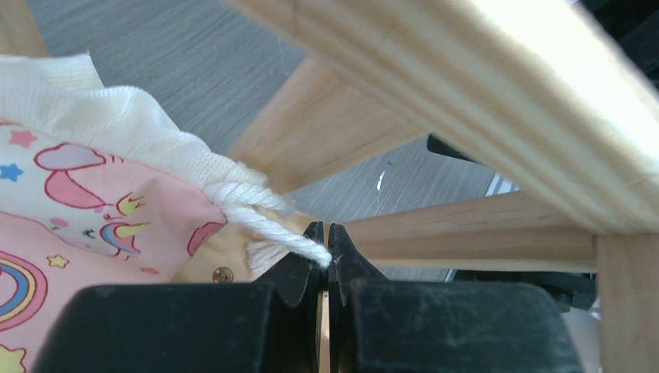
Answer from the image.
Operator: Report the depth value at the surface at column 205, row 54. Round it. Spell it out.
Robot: thirty-three centimetres
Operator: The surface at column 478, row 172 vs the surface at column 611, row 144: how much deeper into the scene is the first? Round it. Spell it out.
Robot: forty-five centimetres
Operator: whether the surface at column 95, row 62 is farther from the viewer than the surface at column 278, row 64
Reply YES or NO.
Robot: NO
